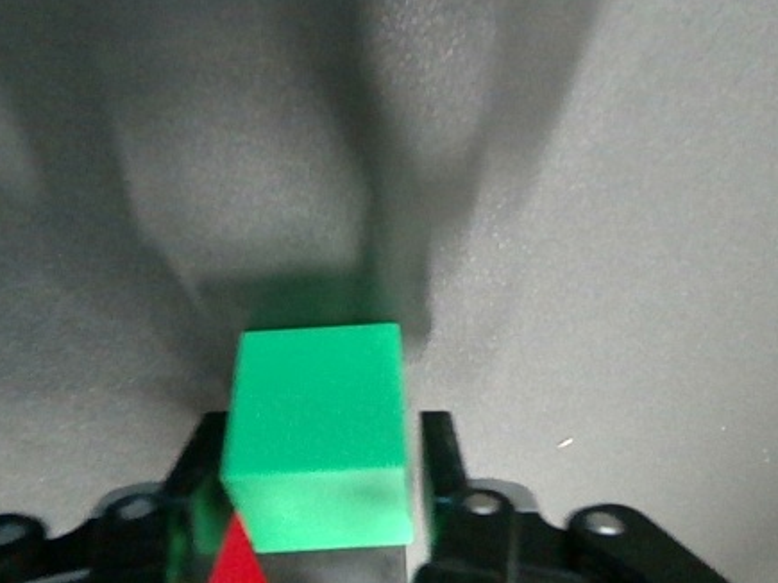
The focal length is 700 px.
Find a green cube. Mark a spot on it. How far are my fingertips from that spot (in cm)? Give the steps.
Where the fingertips would meet: pixel (328, 480), depth ≈ 16.4 cm
Green cube: pixel (317, 469), depth ≈ 12.1 cm
Forward = object depth - fingertip depth = 12.1 - 16.4 = -4.3 cm
Right of the fingertips ≈ 0.1 cm
Down from the fingertips ≈ -1.8 cm
Straight-line distance = sqrt(forward^2 + right^2 + down^2) = sqrt((-4.3)^2 + 0.1^2 + (-1.8)^2) = 4.7 cm
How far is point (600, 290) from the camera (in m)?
0.15
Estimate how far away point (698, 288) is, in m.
0.15
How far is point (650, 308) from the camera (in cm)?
15.9
